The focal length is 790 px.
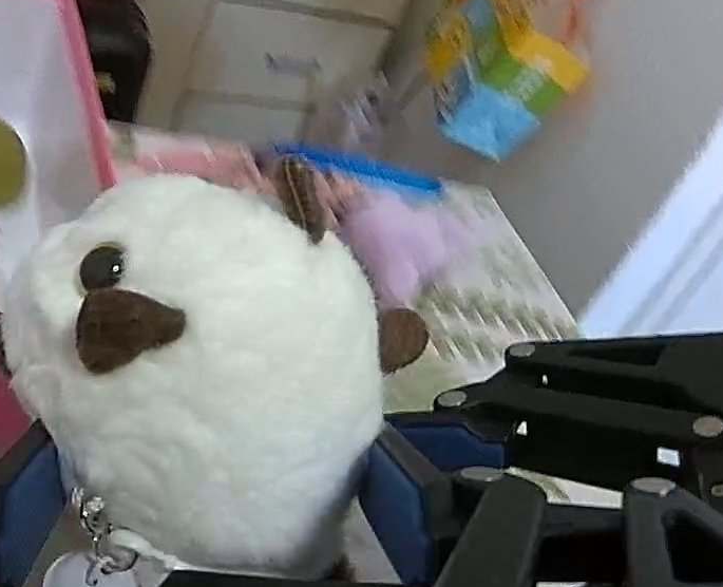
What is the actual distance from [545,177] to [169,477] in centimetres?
96.4

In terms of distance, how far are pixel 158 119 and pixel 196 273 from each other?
48.28 inches

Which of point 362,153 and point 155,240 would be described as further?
point 362,153

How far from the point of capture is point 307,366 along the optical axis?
0.406ft

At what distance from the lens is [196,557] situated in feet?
0.415

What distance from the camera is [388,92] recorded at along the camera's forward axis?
4.455 feet

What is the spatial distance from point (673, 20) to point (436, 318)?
0.574 m

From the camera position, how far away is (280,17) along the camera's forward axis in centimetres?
122.1

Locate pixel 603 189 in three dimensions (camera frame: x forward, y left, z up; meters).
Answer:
(0.944, -0.304, 0.124)

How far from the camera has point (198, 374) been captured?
0.118 metres

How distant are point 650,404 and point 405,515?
0.101 metres

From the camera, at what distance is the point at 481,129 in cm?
100.8

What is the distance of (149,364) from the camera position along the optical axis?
0.117m

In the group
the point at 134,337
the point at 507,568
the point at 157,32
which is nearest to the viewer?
the point at 507,568

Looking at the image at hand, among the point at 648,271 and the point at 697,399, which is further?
the point at 648,271

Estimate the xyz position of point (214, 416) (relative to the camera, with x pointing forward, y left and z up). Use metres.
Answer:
(0.119, 0.022, -0.019)

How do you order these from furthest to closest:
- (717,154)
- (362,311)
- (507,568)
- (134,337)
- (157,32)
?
(157,32)
(717,154)
(362,311)
(134,337)
(507,568)

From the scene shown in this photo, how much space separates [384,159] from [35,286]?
1.274 meters

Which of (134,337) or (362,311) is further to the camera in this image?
(362,311)

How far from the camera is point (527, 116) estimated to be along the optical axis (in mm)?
988

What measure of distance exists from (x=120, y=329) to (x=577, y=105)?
955mm

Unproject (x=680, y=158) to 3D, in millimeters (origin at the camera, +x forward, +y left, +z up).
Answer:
(845, -371, 147)

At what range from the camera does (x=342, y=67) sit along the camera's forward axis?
1355 mm
